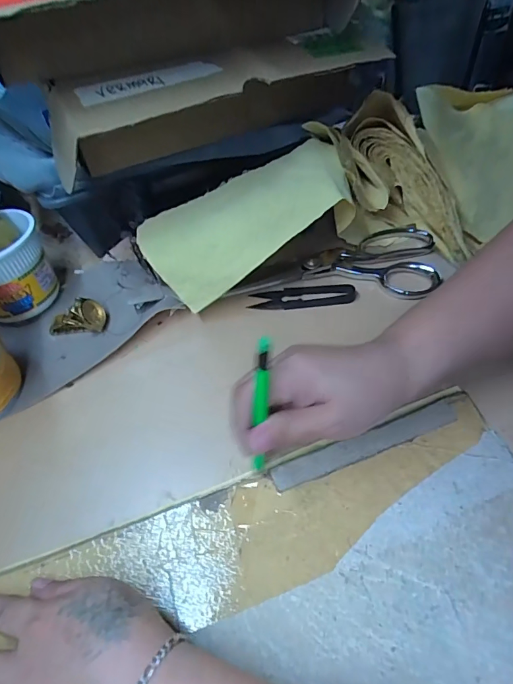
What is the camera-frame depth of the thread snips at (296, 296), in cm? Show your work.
Opposite edges: (249, 297), (357, 291)
Actual size parallel to the image plane ~ 10.1 cm
Size in the image = sqrt((357 - 249)**2 + (297 - 291)**2) = 108 px
Focal length ~ 410 px
Depth = focal length * actual size / size in the image = 410 * 10.1 / 108 = 38.3 cm
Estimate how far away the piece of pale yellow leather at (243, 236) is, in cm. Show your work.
Opposite edges: (160, 278), (334, 148)
Actual size parallel to the image plane ~ 18.8 cm
Size in the image = sqrt((334 - 160)**2 + (278 - 148)**2) = 217 px
Depth = focal length * actual size / size in the image = 410 * 18.8 / 217 = 35.5 cm
